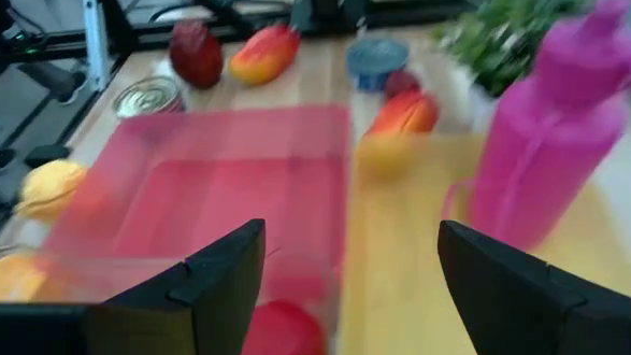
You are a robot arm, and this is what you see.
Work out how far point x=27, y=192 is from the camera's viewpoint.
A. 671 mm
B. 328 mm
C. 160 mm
B
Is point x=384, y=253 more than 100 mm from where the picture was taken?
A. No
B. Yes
B
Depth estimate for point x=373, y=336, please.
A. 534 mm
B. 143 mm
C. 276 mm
C
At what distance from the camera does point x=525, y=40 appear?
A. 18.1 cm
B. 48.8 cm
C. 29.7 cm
C
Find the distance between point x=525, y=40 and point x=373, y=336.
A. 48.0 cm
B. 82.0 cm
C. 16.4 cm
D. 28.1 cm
D
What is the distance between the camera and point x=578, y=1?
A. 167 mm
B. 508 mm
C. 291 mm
C
